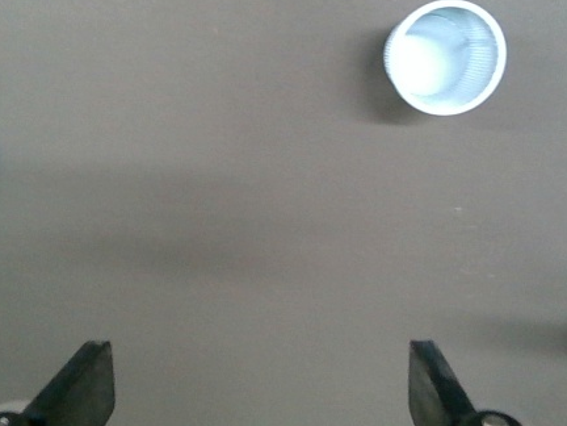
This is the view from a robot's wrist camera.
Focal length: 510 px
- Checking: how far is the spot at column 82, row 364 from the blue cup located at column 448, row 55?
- 44 cm
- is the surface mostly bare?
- yes, most of it is bare.
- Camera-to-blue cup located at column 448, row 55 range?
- 48 cm
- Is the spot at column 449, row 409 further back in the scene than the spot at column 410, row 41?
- no
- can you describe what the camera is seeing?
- the camera is looking at a plain grayish-brown surface with some soft shadows on it. a pale, round cup-like container with ridged inner walls is near the top right. two dark gripper fingers poke in from the bottom left and bottom right.
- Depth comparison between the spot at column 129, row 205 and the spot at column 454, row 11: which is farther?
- the spot at column 129, row 205
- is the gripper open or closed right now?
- it's open, with its two fingers spread well apart.
